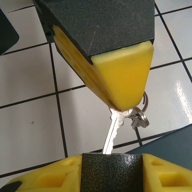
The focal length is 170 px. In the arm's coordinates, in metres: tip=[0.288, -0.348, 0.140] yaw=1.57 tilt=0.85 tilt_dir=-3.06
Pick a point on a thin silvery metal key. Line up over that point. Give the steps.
Thin silvery metal key: pixel (113, 129)
Going straight down, the gripper lands at: (110, 164)
Error right in the image ≈ 0.002 m
Error up in the image ≈ 0.019 m
Image right, in the arm's axes = (cos(yaw), sin(yaw)) = (cos(1.57), sin(1.57)) = (0.001, 1.000)
Image up, in the arm's axes = (-sin(yaw), cos(yaw)) = (-1.000, 0.001)
Move = error right * image right + error up * image up = 0.002 * (0.001, 1.000) + 0.019 * (-1.000, 0.001) = (-0.019, 0.002) m
Goal = tip + move = (0.288, -0.348) + (-0.019, 0.002) = (0.269, -0.346) m
Distance to move = sqrt((-0.019)^2 + 0.002^2) = 0.019 m
Lined up before the move (within 0.02 m)? 0.019 < 0.02, so yes
